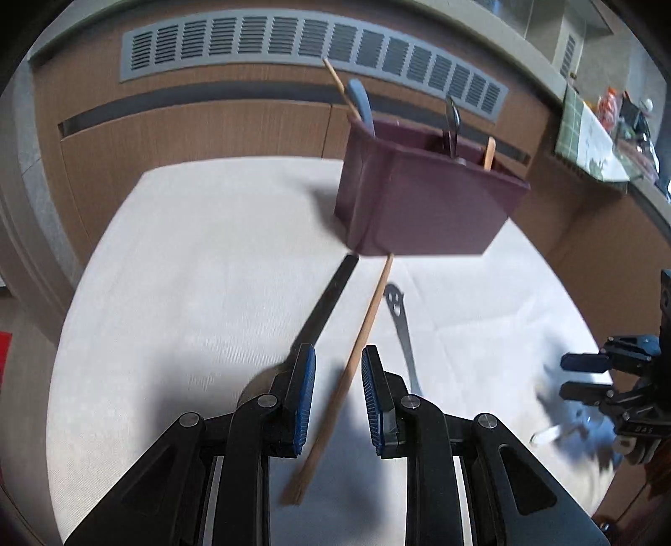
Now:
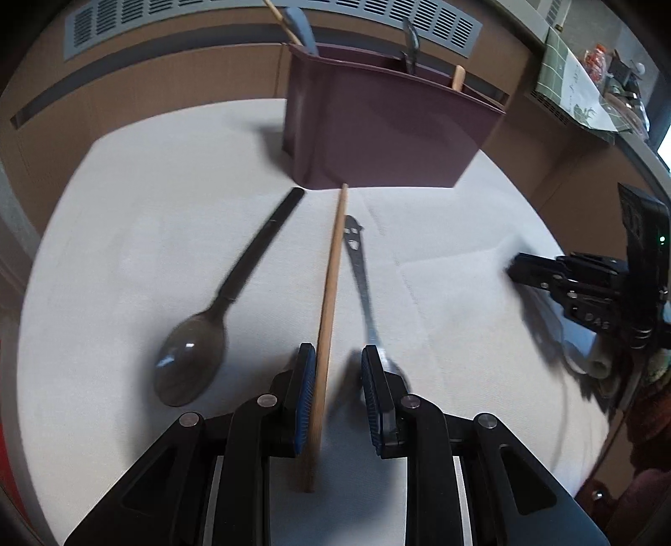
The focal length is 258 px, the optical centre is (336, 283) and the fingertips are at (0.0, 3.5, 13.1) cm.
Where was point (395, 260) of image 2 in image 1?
[433, 325]
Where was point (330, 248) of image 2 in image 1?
[369, 305]
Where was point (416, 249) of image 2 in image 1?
[450, 315]
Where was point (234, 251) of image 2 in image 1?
[298, 309]
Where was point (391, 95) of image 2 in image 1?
[438, 179]
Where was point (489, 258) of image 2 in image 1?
[512, 322]
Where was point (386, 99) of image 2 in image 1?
[434, 182]
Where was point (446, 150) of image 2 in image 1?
[479, 224]
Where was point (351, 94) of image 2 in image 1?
[404, 175]
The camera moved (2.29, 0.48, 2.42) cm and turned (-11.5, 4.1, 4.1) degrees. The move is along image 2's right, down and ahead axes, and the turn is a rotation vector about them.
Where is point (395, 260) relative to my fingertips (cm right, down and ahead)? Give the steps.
Same point in image 1: (433, 325)
Lens distortion: too large to triangulate
Estimated depth ≈ 17.1 cm
Right of the camera = (x − centre x) × depth / focal length = (395 − 336) × 17.1 / 258 = 3.9 cm
Down from the camera = (y − centre y) × depth / focal length = (260 − 283) × 17.1 / 258 = -1.5 cm
Offset = (right, down, depth) − fingertips = (3.9, -1.5, 17.1) − (0.0, 3.5, 13.1) = (3.9, -5.0, 4.0) cm
Between the fingers? no
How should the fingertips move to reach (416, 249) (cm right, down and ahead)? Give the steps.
Same point in image 1: (450, 315)
Lens distortion: too large to triangulate
Estimated depth ≈ 18.1 cm
Right of the camera ≈ 5.8 cm
Down from the camera ≈ -2.5 cm
Offset = (right, down, depth) − fingertips = (5.8, -2.5, 18.1) − (0.0, 3.5, 13.1) = (5.8, -6.0, 5.0) cm
Between the fingers? no
